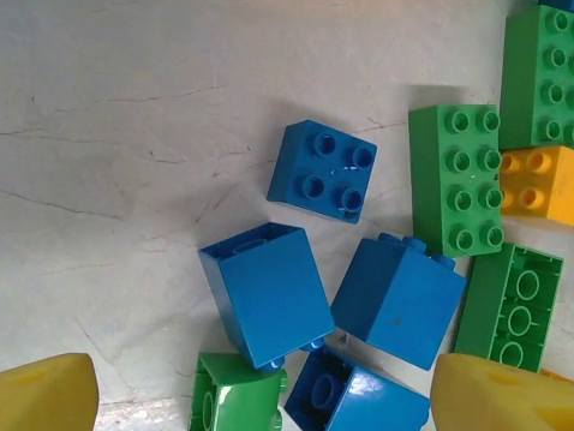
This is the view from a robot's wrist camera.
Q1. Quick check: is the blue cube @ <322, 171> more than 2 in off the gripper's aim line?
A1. no

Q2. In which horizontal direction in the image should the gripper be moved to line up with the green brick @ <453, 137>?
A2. right

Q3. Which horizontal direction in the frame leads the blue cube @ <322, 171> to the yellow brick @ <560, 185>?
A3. right

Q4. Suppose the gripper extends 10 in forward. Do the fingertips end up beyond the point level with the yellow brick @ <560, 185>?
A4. yes

